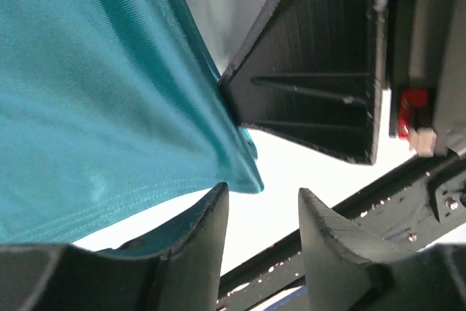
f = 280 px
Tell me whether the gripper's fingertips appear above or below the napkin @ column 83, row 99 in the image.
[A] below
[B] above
A
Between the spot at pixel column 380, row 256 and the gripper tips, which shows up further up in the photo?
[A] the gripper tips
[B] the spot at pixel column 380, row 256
A
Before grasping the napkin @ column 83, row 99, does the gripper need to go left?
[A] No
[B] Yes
B
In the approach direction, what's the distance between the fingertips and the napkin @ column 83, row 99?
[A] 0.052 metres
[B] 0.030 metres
B
